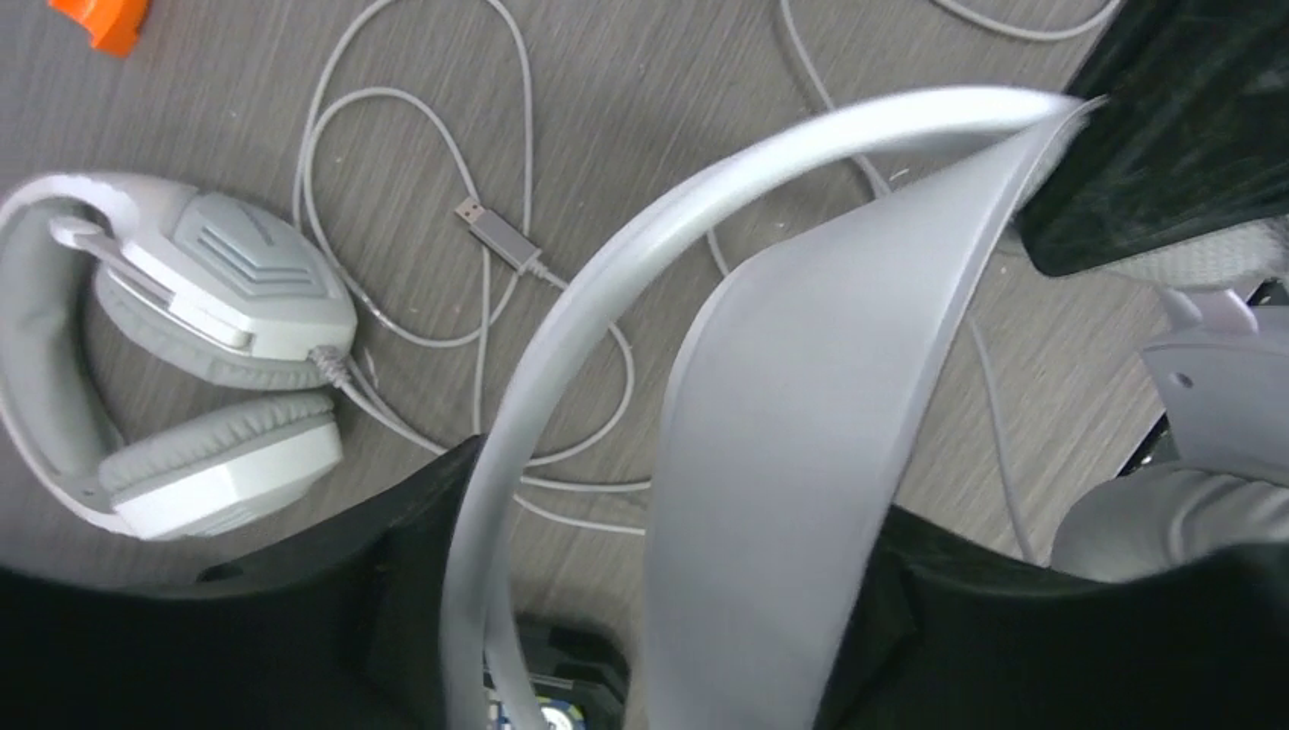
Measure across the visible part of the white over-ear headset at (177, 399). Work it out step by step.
Physical size ~ 16.2 cm
Edge pixels: (177, 183), (177, 536)
Size in pixels = 536 - 183 = 353 px
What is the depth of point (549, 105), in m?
0.333
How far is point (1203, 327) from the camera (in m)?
0.133
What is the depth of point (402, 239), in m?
0.353
